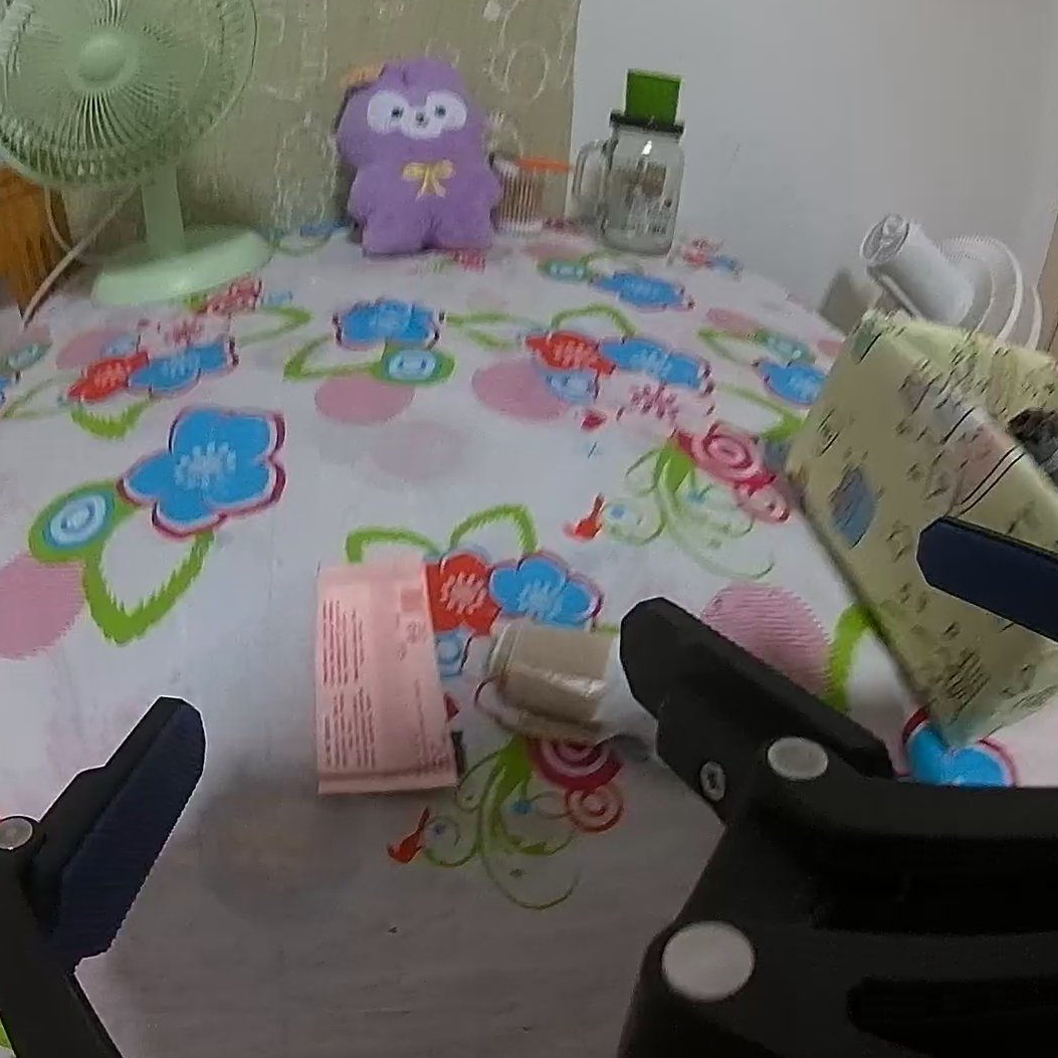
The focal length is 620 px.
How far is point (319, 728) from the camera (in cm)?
17.2
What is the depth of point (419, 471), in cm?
27.3
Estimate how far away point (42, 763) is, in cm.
16.0
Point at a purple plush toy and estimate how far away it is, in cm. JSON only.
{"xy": [412, 129], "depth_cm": 45.9}
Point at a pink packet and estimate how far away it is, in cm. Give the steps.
Position in the image: (379, 695)
Edges: (316, 681), (436, 672)
Size in the image = sqrt((436 - 316)^2 + (681 - 672)^2) = 120 px
Real size ≈ 3.7 cm
Distance from the camera = focal length * real size / size in the image = 620 * 3.7 / 120 = 19.1 cm
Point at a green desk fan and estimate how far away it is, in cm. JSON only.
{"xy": [117, 46], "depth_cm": 26.4}
